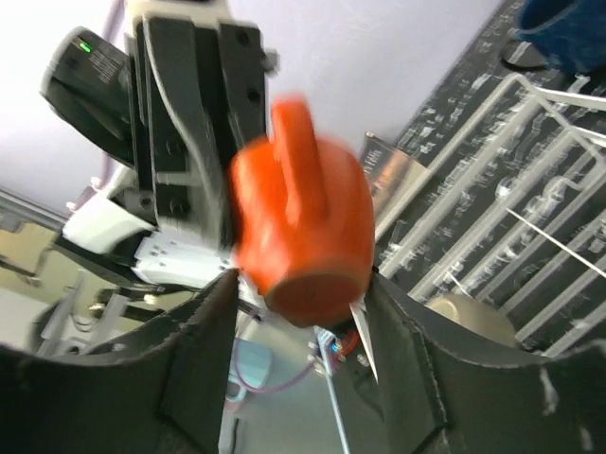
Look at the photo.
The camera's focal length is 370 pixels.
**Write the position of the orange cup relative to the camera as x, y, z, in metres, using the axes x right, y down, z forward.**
(-0.002, -0.009, 0.114)

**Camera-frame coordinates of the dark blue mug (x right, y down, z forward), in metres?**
(0.260, -0.204, 0.370)

